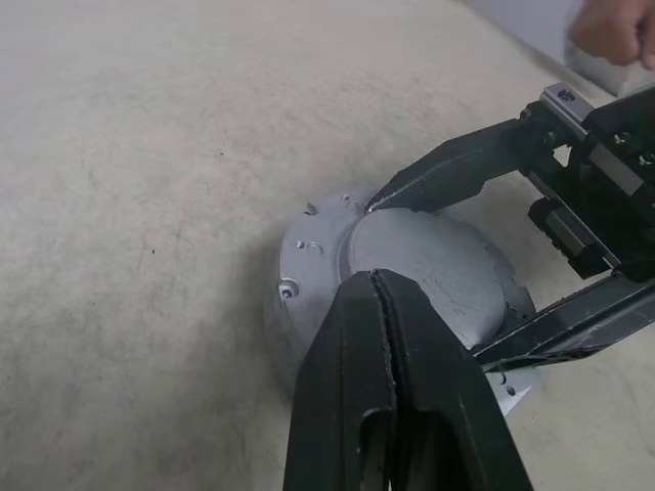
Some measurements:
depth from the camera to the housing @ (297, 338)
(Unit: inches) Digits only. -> 3.8
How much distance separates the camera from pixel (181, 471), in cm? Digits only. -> 8.6
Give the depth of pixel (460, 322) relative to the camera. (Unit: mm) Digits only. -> 108
